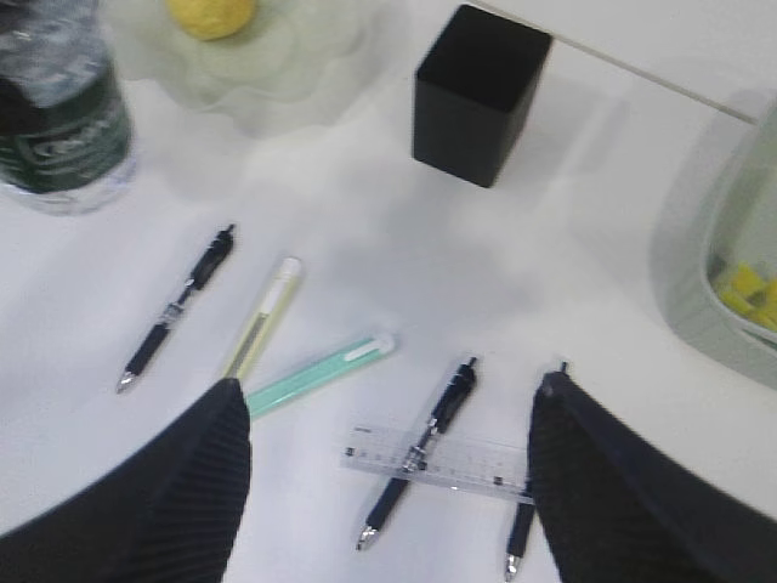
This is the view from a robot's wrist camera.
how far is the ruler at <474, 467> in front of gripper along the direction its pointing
Roughly 0.204 m ahead of the tips.
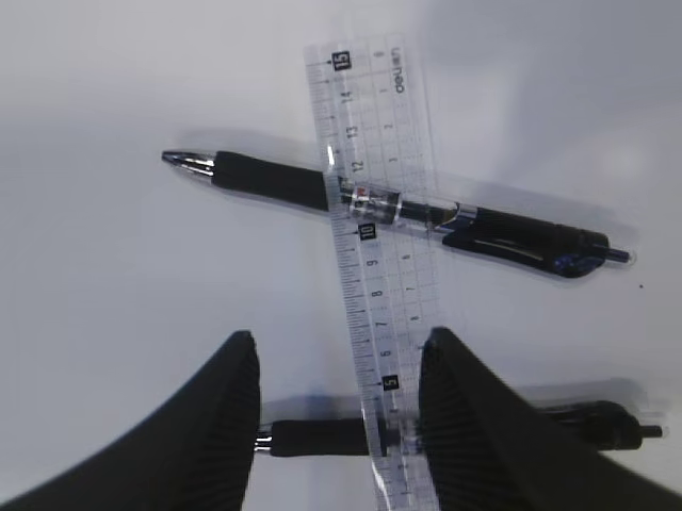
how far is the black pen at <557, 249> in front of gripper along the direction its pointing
Roughly 0.044 m ahead of the tips.
